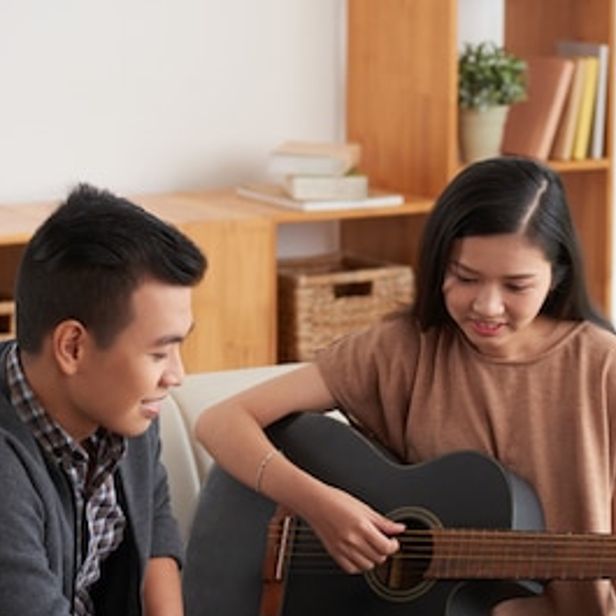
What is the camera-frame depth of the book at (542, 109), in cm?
429.3
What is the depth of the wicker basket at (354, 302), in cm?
410.2
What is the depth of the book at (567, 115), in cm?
432.8
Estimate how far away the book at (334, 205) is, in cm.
410.0
